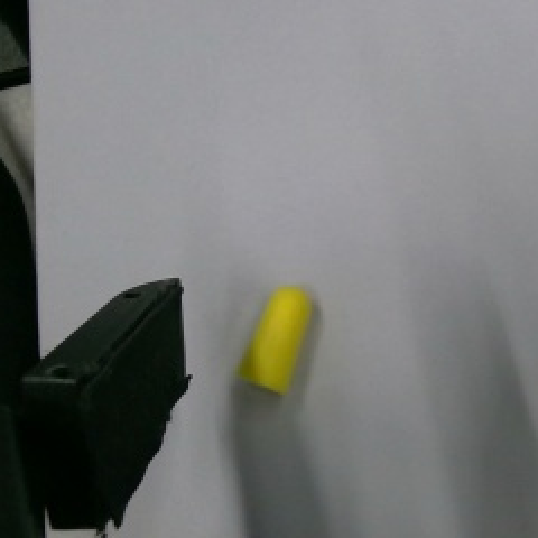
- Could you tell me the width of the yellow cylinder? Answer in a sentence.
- A grasp on the yellow cylinder requires a jaw opening of about 1.2 cm.
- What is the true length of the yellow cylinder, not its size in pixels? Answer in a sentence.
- The actual length of the yellow cylinder is close to 2.4 cm.
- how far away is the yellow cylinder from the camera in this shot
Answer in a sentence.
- In this image, the depth of the yellow cylinder is roughly 11.2 cm.
